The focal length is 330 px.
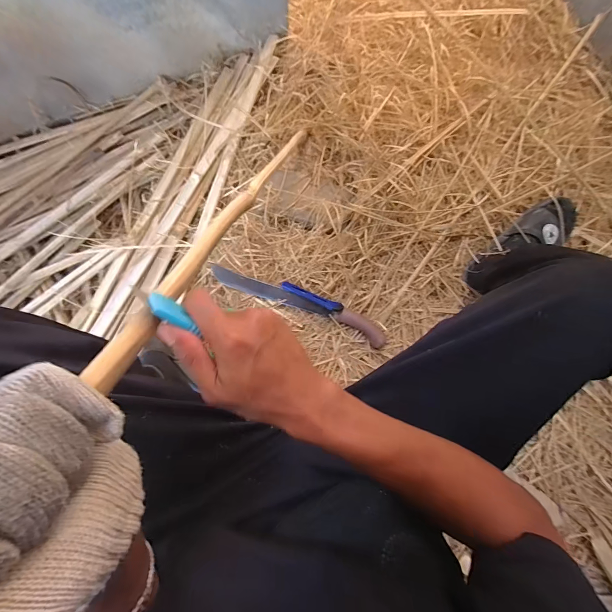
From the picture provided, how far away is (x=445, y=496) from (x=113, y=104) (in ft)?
3.268

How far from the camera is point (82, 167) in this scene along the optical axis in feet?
2.442

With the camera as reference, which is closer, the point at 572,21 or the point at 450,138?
the point at 450,138

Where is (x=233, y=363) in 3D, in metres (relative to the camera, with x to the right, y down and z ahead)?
(-0.051, 0.040, 0.230)

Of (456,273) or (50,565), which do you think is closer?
(50,565)

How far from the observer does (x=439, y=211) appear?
2.348 ft

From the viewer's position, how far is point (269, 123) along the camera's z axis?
2.615 ft

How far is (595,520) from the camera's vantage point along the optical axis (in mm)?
711

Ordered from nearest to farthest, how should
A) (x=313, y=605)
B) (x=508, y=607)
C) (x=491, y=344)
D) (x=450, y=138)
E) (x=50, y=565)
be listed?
(x=50, y=565), (x=508, y=607), (x=313, y=605), (x=491, y=344), (x=450, y=138)

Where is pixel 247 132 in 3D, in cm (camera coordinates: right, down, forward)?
(-13.5, -40.1, 76.7)

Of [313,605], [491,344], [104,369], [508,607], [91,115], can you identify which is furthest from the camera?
[91,115]

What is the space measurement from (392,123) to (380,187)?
0.138 m

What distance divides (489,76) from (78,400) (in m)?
0.939

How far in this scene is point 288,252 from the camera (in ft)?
2.352

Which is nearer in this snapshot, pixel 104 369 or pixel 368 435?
pixel 104 369

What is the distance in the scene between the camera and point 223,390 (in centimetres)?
23.4

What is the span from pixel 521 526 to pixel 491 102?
2.682ft

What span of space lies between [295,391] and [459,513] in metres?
0.162

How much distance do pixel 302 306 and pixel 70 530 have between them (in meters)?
0.596

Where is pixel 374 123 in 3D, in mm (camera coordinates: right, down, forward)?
(147, -388, 706)

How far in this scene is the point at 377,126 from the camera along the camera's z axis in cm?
70.6

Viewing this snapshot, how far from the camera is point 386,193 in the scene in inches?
27.89

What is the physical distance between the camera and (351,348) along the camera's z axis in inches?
29.32
